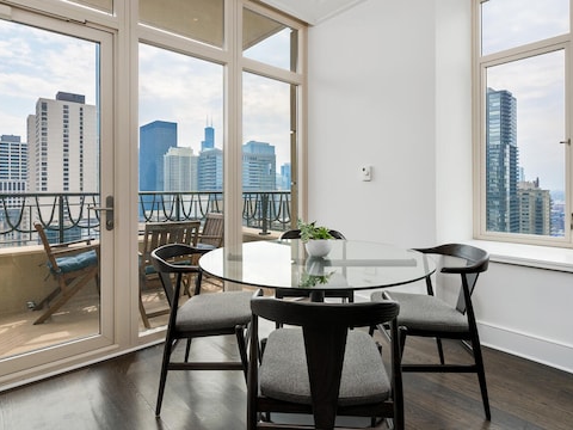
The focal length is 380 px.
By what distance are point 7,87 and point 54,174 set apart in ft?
1.81

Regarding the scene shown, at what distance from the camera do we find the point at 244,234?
11.1ft

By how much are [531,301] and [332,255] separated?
1.41 meters

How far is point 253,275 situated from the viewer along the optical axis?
5.77 feet

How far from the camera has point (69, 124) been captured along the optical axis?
2.40 metres

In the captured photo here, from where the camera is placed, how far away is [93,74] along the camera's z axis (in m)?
2.48

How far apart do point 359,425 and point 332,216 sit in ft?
7.13

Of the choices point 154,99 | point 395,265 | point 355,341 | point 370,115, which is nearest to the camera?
point 355,341

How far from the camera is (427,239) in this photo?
2.98m

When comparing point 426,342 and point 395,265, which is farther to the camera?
point 426,342

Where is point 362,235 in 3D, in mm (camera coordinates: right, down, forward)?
(695, 192, 3473)

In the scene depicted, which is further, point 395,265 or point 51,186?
point 51,186

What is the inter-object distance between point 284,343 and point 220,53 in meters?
2.49

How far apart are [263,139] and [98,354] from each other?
2.25 meters

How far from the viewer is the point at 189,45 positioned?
2.91 m

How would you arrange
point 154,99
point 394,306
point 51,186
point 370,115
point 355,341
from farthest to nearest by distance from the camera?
point 370,115 > point 154,99 > point 51,186 > point 355,341 > point 394,306

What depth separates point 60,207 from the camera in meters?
2.39

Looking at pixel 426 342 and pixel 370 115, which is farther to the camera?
pixel 370 115

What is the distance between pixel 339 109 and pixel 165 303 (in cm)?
235

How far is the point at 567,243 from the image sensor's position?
9.04ft

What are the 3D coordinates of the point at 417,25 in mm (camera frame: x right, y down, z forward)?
(1028, -1492, 2984)

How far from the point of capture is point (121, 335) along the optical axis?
2.59m

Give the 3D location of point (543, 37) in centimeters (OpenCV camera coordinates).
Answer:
(190, -131, 281)
